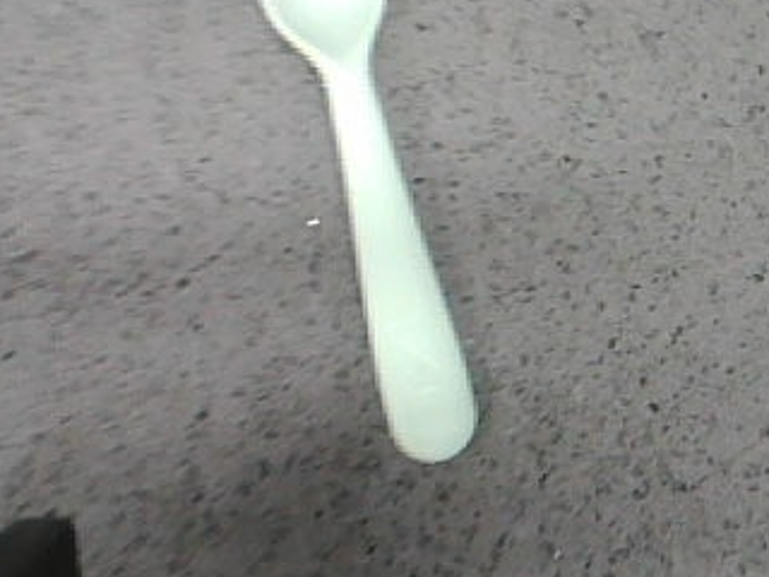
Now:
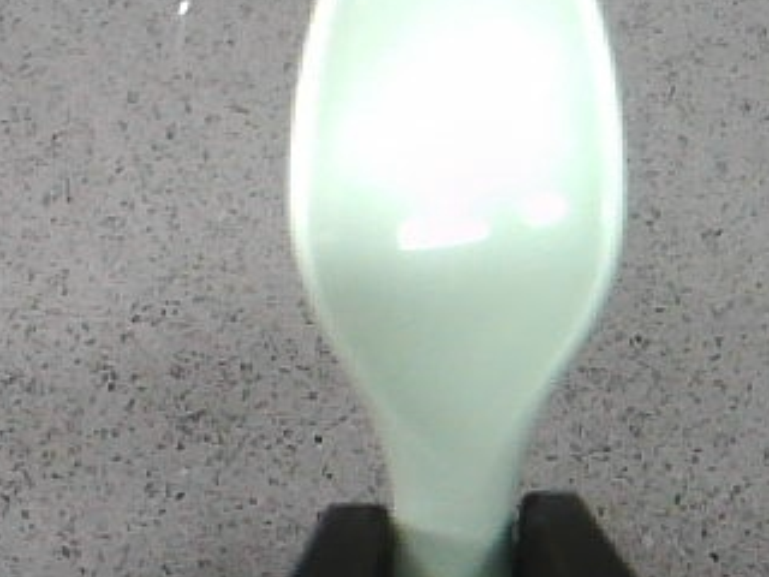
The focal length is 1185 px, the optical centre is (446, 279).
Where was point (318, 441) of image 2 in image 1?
[185, 283]
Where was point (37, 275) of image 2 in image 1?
out of view
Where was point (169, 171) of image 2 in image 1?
out of view
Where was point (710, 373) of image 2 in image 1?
[647, 196]
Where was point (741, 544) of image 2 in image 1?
[683, 389]
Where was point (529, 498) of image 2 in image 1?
on the gripper
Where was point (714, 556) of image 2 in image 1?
[654, 404]
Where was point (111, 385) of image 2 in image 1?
out of view
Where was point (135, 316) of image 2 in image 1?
out of view
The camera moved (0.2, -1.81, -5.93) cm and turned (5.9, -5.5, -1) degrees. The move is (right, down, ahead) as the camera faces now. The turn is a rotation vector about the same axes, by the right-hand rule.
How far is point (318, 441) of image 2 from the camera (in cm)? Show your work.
In image 1: (185, 283)
Lens distortion: small
Corrected for the turn = (185, 283) rotated by (-5.9, 5.5, 1) degrees = (300, 401)
Parallax in y = 401 − 441 = -40 px
Pixels from centre = 401 − 279 = 122 px
Depth = (focal length × move down − pixels from centre × move ahead) ÷ parallax = (1185 × (-1.81) − 122 × (-5.93)) ÷ (-40) = (-2144.85 − (-723.46)) ÷ (-40) = -1421.39 ÷ (-40) = 35.5 cm
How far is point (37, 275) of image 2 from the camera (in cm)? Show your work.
In image 1: out of view, so can't triangulate
Depth ≈ 37.3 cm
